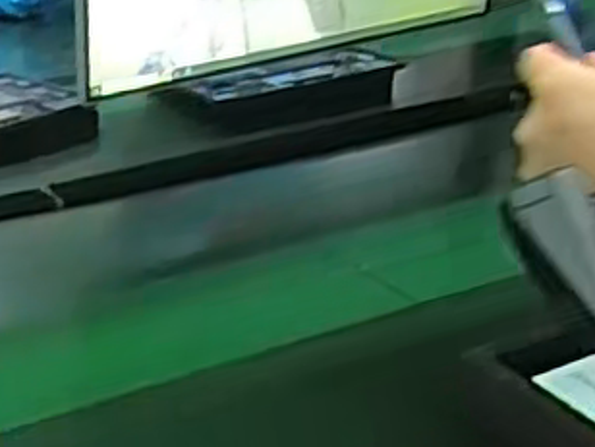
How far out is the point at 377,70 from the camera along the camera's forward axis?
146.3cm

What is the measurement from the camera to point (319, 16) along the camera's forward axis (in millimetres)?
1212

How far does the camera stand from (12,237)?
38.80 inches

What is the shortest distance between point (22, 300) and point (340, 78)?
627mm

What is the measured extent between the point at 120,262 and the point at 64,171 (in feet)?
0.939

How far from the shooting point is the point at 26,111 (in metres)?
1.230

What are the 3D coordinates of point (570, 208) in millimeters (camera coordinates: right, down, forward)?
(108, -6, 488)

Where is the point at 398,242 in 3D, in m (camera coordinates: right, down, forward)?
(0.077, 0.016, 0.912)

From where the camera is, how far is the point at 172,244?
3.291 feet

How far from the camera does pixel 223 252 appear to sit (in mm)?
988

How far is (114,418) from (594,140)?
1.007 ft

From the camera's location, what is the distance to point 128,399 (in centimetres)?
66.0

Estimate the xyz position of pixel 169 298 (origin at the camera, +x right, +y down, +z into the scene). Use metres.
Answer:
(-0.110, 0.065, 0.971)

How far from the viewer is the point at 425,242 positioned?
0.896 meters

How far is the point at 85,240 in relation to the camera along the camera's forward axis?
100.0 centimetres
